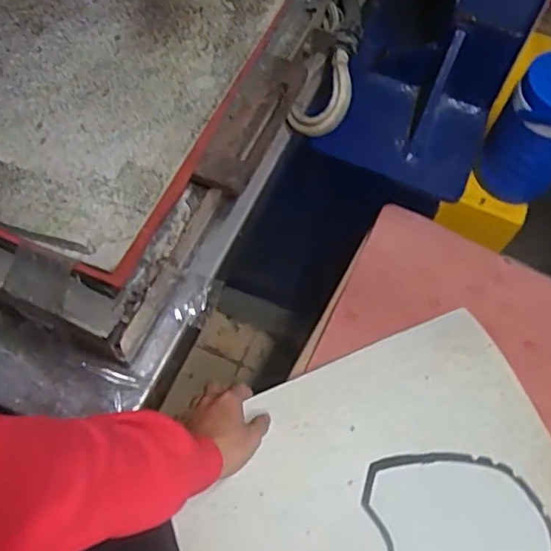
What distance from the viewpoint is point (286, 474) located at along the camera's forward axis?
0.619 meters

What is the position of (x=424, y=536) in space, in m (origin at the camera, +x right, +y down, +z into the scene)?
(0.149, 0.255, 0.614)

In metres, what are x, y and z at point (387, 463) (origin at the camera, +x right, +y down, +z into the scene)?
(0.117, 0.191, 0.634)

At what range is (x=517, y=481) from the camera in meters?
0.642

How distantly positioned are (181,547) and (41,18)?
1.763 feet

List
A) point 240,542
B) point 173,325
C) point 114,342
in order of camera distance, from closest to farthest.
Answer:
point 114,342
point 173,325
point 240,542

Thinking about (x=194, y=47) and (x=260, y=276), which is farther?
(x=260, y=276)

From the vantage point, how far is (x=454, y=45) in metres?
0.660

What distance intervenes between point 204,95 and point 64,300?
218 mm

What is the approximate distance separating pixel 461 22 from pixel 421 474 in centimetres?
50.9

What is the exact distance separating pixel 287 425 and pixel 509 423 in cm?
24.8

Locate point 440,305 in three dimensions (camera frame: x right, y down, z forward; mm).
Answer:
(204, 33, 728)

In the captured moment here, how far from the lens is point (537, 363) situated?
70.5cm

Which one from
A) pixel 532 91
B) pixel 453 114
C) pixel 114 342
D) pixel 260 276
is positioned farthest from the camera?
pixel 260 276

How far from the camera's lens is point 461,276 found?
739 mm

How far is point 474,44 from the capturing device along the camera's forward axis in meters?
0.681

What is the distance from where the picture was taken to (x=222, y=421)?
1.752 ft

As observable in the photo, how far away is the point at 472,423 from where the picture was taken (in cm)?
66.1

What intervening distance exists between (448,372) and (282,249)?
1.639ft

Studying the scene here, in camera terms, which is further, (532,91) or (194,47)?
(532,91)

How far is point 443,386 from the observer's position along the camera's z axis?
671 mm

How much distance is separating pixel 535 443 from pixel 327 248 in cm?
52.7
